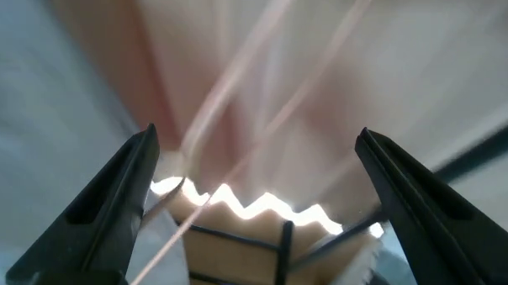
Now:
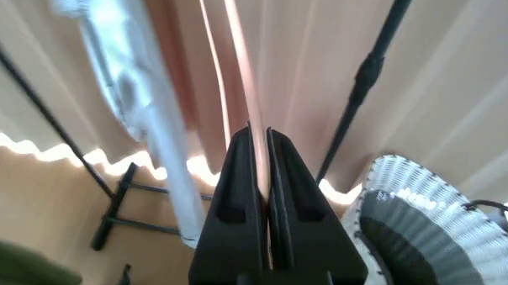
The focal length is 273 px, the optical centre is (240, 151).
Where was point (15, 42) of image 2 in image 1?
out of view
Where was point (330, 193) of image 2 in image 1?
[326, 224]
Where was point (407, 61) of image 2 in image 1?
[442, 120]
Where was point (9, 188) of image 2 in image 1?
out of view
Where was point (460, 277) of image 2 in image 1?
out of view
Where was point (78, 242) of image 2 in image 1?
hidden
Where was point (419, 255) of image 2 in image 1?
out of view
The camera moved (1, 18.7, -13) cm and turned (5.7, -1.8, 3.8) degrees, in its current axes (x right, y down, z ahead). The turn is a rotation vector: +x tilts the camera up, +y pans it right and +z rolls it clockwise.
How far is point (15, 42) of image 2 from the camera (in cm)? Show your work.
Match in image 1: out of view, so can't triangulate
Estimated depth ~ 70.0 cm
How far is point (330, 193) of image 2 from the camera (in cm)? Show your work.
Match in image 1: (326, 224)
Lens distortion: small
Corrected for the turn = (326, 224) rotated by (-5.7, 1.8, -3.8) degrees = (344, 248)
Disparity in y = 248 - 193 = 55 px
Pixels from centre = 248 - 151 = 97 px
Depth = (focal length * move down - pixels from centre * move ahead) / disparity = (273 * 18.7 - 97 * (-13)) / 55 = (5105.1 - (-1261)) / 55 = 6366.1 / 55 = 115.7 cm
